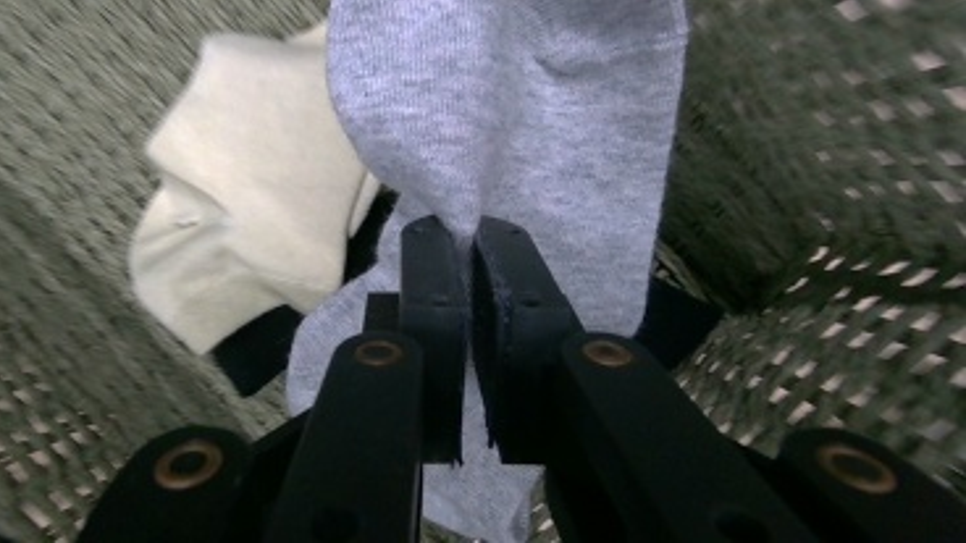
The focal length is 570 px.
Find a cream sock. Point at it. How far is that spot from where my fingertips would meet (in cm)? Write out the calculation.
Where the fingertips would meet: pixel (453, 261), depth ≈ 11.2 cm
Cream sock: pixel (250, 208), depth ≈ 18.3 cm
Forward = object depth - fingertip depth = 18.3 - 11.2 = 7.1 cm
Right of the fingertips ≈ -6.0 cm
Down from the fingertips ≈ -1.3 cm
Distance = √(forward² + right² + down²) = √(7.1² + (-6.0)² + (-1.3)²) = 9.4 cm
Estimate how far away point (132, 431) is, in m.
0.23
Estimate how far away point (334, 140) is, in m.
0.17
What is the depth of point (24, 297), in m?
0.23
